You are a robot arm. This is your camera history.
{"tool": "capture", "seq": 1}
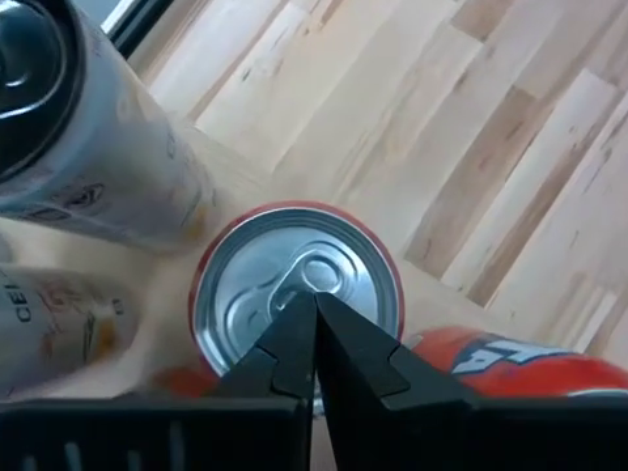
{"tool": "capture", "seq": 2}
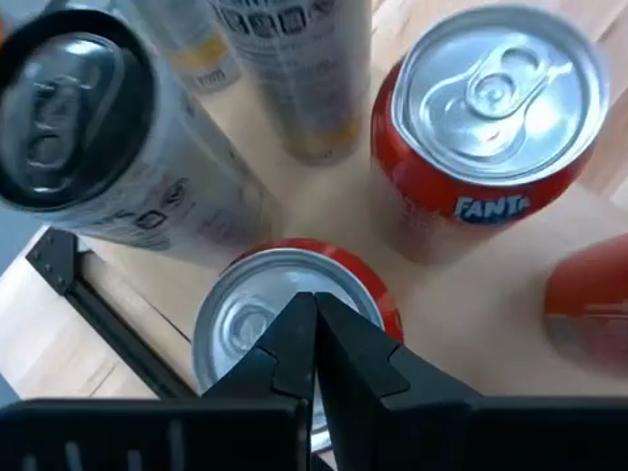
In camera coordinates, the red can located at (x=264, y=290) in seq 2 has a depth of 11.7 centimeters.
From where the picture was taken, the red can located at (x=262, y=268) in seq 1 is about 11.8 centimeters away.
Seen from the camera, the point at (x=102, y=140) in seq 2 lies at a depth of 9.5 centimeters.
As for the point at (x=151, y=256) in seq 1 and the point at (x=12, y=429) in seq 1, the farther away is the point at (x=151, y=256) in seq 1.
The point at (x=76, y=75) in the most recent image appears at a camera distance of 9.9 centimeters.
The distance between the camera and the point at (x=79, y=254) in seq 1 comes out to 23.0 centimeters.
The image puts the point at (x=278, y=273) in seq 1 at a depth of 11.7 centimeters.
